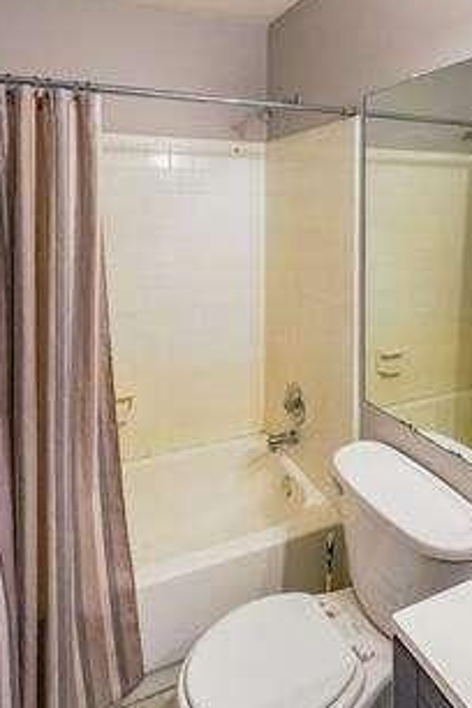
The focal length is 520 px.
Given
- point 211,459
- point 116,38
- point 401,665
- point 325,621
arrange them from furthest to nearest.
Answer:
point 211,459 > point 116,38 > point 325,621 > point 401,665

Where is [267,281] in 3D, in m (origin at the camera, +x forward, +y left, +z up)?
(2.39, -0.15, 0.36)

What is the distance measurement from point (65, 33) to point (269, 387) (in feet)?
5.73

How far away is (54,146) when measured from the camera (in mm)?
1325

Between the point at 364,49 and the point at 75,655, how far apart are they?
195 centimetres

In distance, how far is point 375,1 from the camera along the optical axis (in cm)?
141

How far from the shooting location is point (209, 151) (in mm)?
2183

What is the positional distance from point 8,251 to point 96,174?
0.29m

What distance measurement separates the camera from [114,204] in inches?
83.4

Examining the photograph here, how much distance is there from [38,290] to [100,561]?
0.76 metres

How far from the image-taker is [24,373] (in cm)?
141

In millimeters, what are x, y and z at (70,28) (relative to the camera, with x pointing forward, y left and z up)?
(1908, 674, 1314)

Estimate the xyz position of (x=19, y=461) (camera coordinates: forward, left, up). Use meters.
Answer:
(1.47, 0.53, -0.23)

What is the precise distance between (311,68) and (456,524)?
161cm

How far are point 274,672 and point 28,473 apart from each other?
2.42ft

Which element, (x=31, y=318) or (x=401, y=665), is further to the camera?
(x=31, y=318)

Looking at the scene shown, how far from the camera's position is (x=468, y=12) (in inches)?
43.3

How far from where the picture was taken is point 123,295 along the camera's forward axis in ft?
7.32

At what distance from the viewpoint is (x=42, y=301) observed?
1.41m

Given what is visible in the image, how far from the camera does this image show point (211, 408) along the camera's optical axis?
249cm

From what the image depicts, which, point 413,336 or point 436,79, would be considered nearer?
point 436,79

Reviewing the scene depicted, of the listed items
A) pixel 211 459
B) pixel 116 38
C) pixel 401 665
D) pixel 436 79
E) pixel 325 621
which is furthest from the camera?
pixel 211 459

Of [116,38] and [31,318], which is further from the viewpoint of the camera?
[116,38]
